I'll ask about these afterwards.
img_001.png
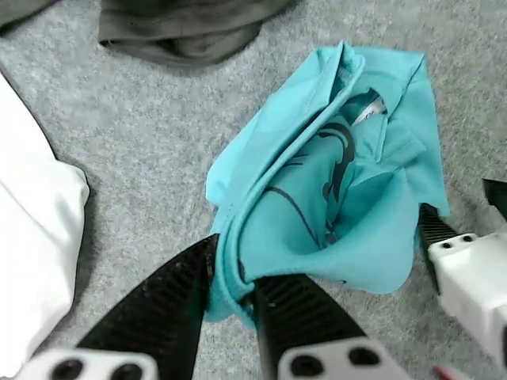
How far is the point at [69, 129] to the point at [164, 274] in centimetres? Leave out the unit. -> 19.0
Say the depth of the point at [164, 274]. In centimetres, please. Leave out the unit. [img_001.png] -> 10.9
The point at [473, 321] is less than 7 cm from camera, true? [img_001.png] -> No
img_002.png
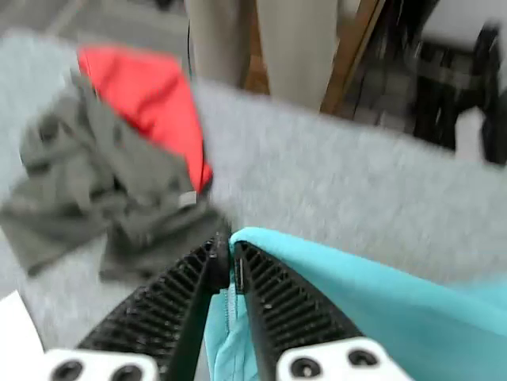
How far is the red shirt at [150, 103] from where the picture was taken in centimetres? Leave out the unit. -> 44.9
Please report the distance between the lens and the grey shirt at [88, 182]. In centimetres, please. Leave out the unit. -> 36.1
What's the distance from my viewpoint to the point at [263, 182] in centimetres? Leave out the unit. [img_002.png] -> 42.7
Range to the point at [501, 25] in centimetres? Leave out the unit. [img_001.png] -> 23.7
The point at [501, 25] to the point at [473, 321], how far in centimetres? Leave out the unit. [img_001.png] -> 19.5
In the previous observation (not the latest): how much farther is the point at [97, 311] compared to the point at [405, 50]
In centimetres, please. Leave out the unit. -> 4.0
